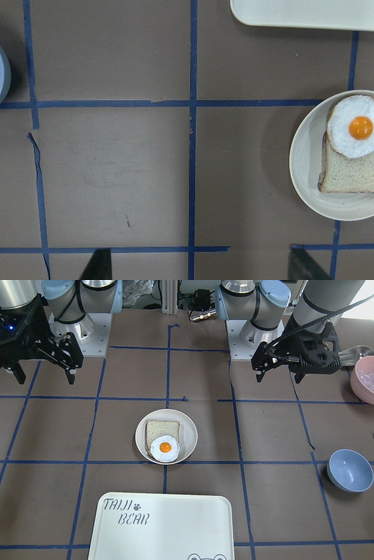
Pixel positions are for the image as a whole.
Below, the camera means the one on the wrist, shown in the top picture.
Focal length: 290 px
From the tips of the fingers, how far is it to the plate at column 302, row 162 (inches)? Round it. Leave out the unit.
14
